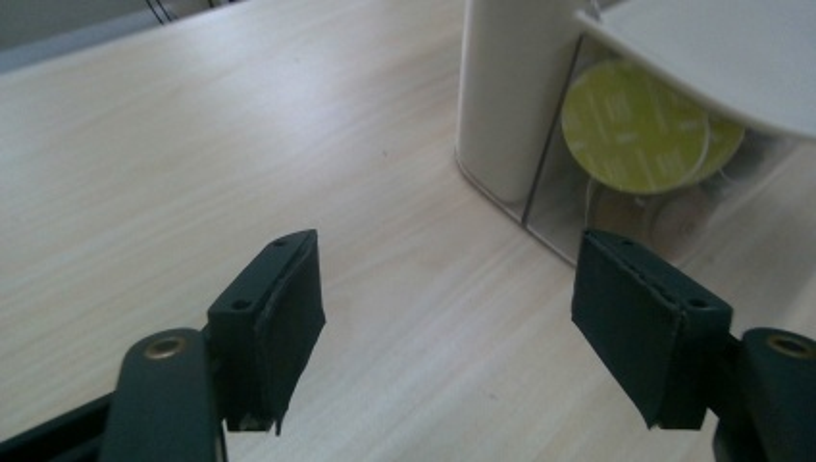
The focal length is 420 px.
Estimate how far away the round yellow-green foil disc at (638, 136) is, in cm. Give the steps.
Physical size ≈ 5.4 cm
Edge pixels: (569, 93), (696, 173)
Size in pixels = √((696 - 569)² + (173 - 93)²) = 150 px
Depth = focal length · physical size / size in pixels = 420 · 5.4 / 150 = 15.1 cm
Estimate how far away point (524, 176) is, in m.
0.220
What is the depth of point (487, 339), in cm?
20.1
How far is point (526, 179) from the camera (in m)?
0.222
